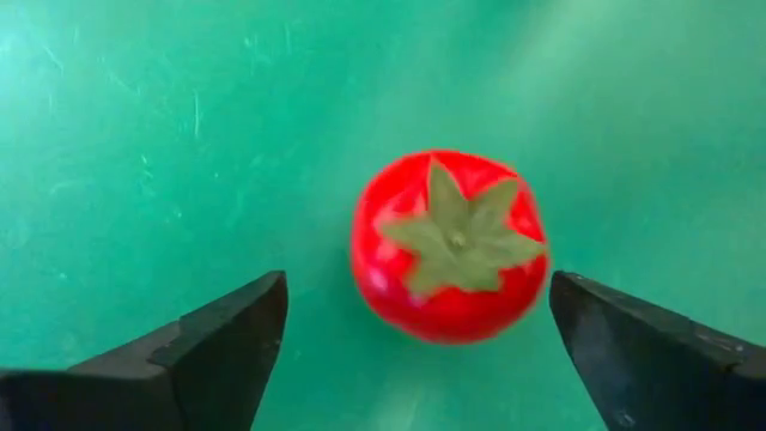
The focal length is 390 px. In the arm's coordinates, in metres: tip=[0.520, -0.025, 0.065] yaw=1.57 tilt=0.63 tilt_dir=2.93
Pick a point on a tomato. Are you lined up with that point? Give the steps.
Tomato: at (449, 244)
Spot straight below the gripper: (417, 288)
Gap right in the picture ~ 0.009 m
Gap up in the picture ~ 0.013 m
Picture right, in the arm's axes = (cos(yaw), sin(yaw)) = (cos(1.57), sin(1.57)) = (0.001, 1.000)
Picture up, in the arm's axes = (-sin(yaw), cos(yaw)) = (-1.000, 0.001)
Move = gap right * picture right + gap up * picture up = 0.009 * (0.001, 1.000) + 0.013 * (-1.000, 0.001) = (-0.013, 0.009) m
New position = tip + move = (0.520, -0.025) + (-0.013, 0.009) = (0.507, -0.016) m
Length of the move = sqrt((-0.013)**2 + 0.009**2) = 0.016 m
Lined up (within 0.02 m)? 0.016 < 0.02, so yes
